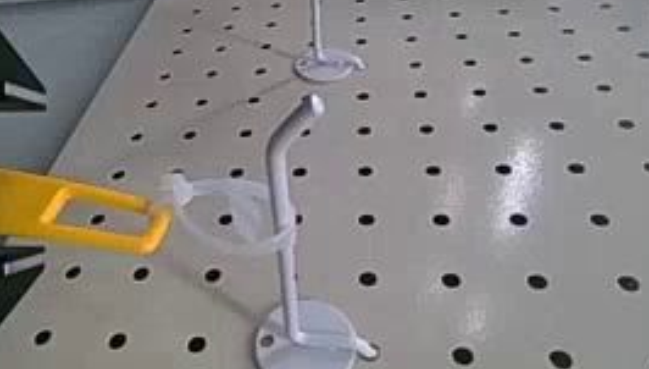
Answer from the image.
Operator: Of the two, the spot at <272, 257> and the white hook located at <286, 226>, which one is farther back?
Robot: spot at <272, 257>
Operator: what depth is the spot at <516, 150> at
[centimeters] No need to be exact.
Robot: 24
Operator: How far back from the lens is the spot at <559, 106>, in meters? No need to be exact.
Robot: 0.26
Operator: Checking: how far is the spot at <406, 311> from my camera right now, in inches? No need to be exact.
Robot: 7
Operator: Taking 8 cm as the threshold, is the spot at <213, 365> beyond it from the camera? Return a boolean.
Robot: true
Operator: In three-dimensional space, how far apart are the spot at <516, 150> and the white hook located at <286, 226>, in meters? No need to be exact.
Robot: 0.15
